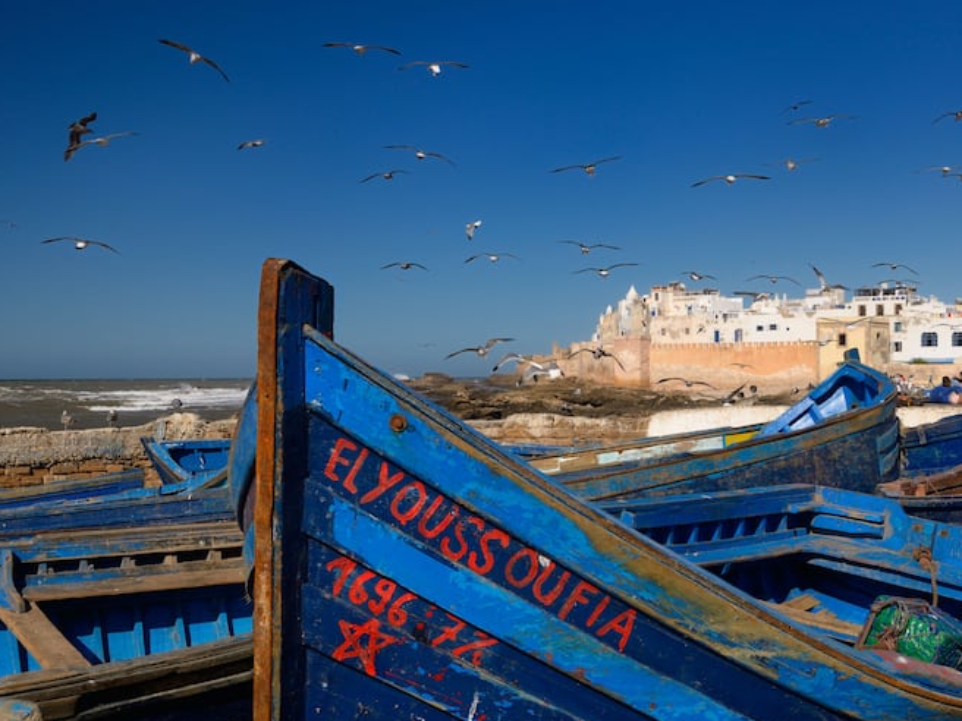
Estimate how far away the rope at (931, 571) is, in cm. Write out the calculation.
Endpoints: (917, 548), (937, 605)
Real size ≈ 38.1 cm
Size in pixels = √((937 - 917)² + (605 - 548)²) = 60 px
Focal length ≈ 750 px
Depth = focal length × real size / size in pixels = 750 × 38.1 / 60 = 476.2 cm
